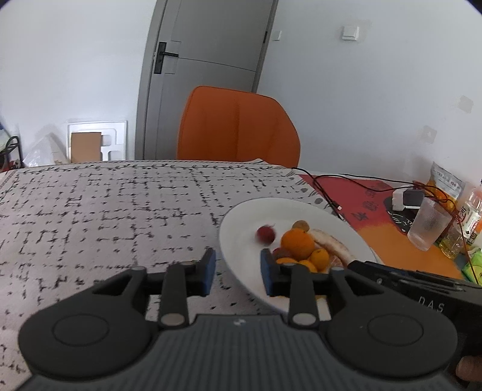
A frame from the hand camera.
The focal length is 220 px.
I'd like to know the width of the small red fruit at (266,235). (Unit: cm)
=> 2.6 cm.
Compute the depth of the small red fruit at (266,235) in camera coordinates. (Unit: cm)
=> 27.7 cm.
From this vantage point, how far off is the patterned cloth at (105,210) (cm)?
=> 27.2 cm.
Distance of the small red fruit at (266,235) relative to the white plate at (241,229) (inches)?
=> 1.3 in.
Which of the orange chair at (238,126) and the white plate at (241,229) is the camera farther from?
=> The orange chair.
